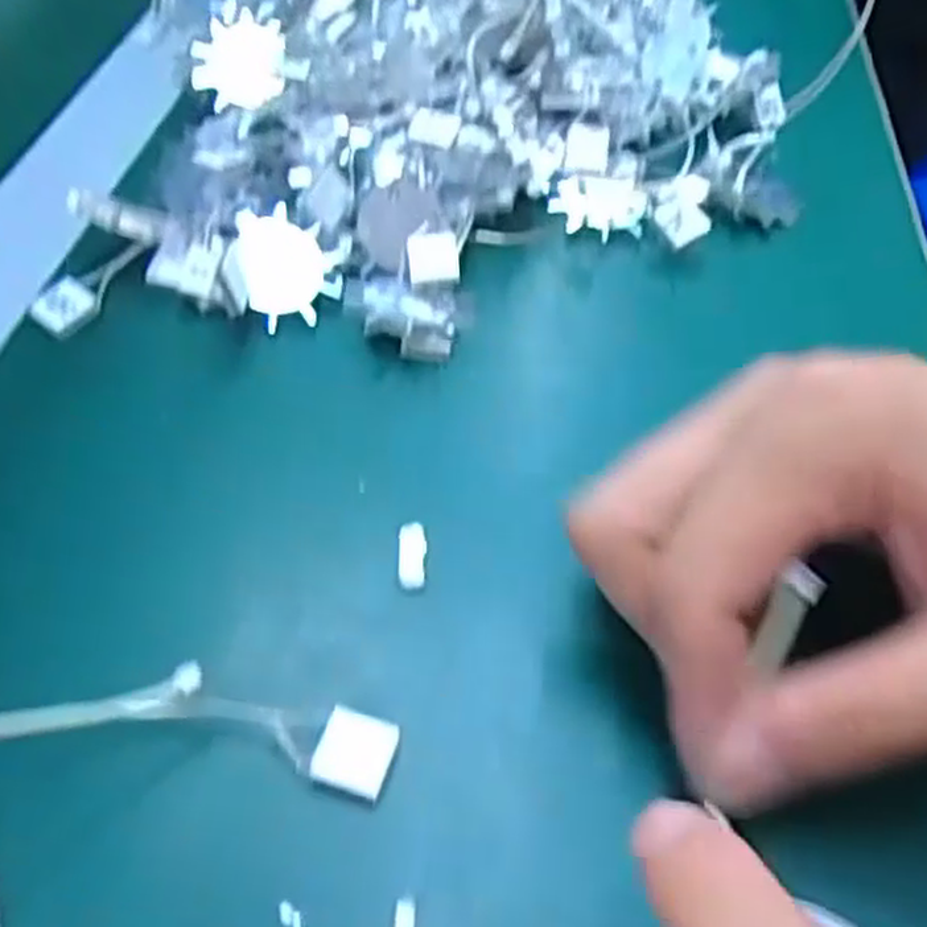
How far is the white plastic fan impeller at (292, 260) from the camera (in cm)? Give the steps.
Opposite edges: (275, 206), (275, 332)
Actual size: about 4.0 cm
Size in the image = 332 - 206 = 126 px
Focal length: about 990 px
Distance from the camera = focal length * actual size / size in the image = 990 * 4.0 / 126 = 31.4 cm
